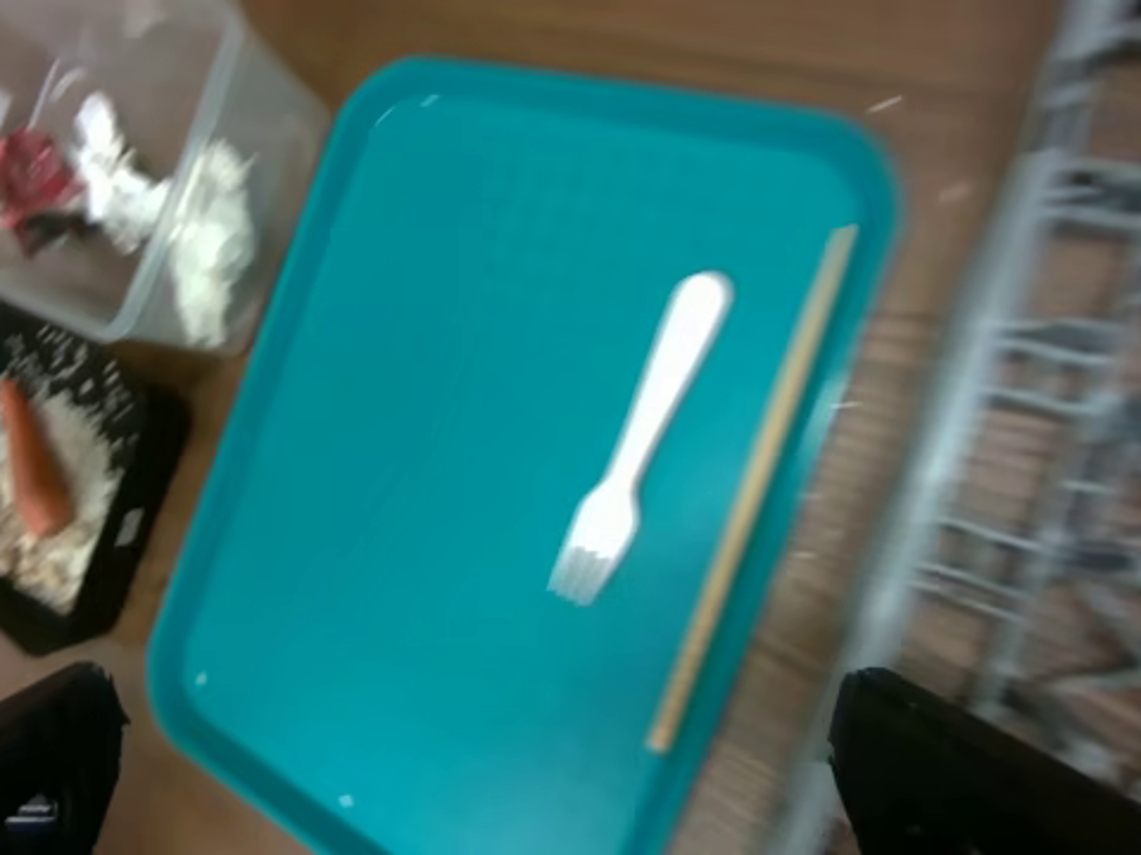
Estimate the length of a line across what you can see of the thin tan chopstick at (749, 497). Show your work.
Real size ~ 24.3 cm
Edges: (657, 751), (848, 227)
Size in the image = sqrt((848 - 657)**2 + (751 - 227)**2) = 558 px
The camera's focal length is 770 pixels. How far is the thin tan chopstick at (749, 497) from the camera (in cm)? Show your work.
Depth = focal length * real size / size in the image = 770 * 24.3 / 558 = 33.5 cm
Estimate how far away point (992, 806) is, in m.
0.067
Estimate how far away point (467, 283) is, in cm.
41.3
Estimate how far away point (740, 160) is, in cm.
35.8
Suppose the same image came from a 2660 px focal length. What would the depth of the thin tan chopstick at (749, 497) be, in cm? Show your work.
Depth = focal length * real size / size in the image = 2660 * 24.3 / 558 = 115.8 cm
